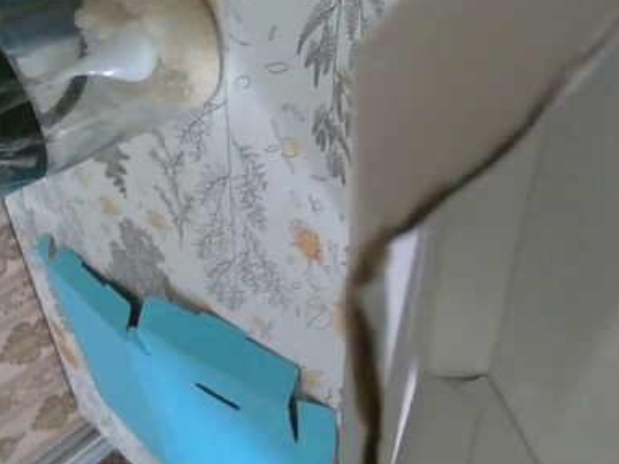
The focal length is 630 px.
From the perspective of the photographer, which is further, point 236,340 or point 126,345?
point 126,345

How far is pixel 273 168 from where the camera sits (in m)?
0.292

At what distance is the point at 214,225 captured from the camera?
1.158ft

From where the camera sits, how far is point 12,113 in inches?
8.51

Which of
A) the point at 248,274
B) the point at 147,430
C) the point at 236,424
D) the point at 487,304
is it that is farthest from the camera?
the point at 147,430

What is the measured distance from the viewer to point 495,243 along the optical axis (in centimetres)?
21.1

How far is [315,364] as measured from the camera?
0.351 m

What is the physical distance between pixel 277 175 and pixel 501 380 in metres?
0.134

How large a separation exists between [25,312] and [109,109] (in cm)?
51.7

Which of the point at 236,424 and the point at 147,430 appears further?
the point at 147,430

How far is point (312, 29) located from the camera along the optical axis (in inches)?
9.33

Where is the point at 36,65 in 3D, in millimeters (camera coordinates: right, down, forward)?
(-92, -56, 221)

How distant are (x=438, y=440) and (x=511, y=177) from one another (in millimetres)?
96

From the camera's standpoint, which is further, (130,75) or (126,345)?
(126,345)

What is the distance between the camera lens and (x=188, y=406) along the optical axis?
17.95 inches

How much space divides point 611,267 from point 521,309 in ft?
0.140

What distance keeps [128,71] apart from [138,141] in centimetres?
12.2

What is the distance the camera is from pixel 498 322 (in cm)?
22.8

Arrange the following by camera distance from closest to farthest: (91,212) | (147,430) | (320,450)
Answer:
(320,450) < (91,212) < (147,430)

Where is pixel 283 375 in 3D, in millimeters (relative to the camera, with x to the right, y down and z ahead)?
(-15, 85, 370)

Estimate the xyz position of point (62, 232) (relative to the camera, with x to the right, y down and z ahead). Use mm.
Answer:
(-199, 1, 519)

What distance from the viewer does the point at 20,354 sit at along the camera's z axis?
28.03 inches

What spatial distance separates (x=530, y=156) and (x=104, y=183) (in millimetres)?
303
